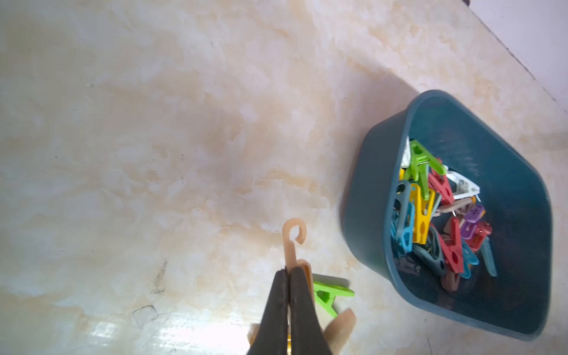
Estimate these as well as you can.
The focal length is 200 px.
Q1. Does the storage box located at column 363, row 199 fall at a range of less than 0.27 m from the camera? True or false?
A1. true

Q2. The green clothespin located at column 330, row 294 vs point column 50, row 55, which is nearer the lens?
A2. point column 50, row 55

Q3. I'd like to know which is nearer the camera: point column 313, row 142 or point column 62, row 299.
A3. point column 62, row 299

